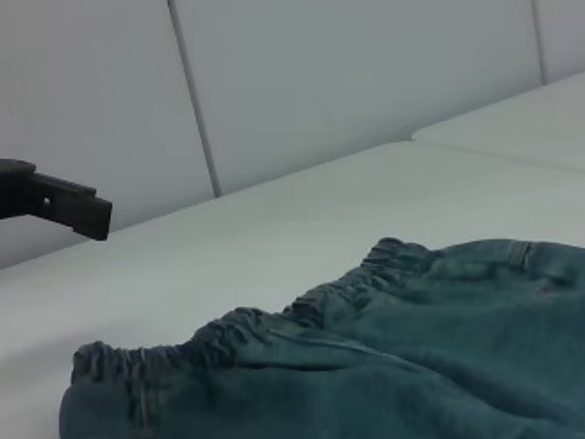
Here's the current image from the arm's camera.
**How far does the camera sit from the waist at (247, 336)? Reply in plain English.**
That's 64.1 cm.

**I want to know how far point (584, 97) is from the camera. Reply in plain English.**
Close to 111.7 cm.

**How far apart, point to point, are the waist at (247, 336) and point (354, 116)? Reply in plain English.**
Somewhere around 53.4 cm.

**Now find how far point (361, 45) is from point (325, 124). Reply in plain English.**
Estimated: 8.9 cm.

**Is the distance from the camera to point (268, 313) greater than the distance to point (361, 45)?**
no

**Guess how far point (120, 134) is from the lens. Reply in plain English.**
103.7 cm.

**What distance is point (43, 13) from the camera at? Reply in plain English.**
Roughly 97.7 cm.

**What's the camera's distance to point (354, 116)? Reply in plain English.**
Roughly 113.6 cm from the viewpoint.

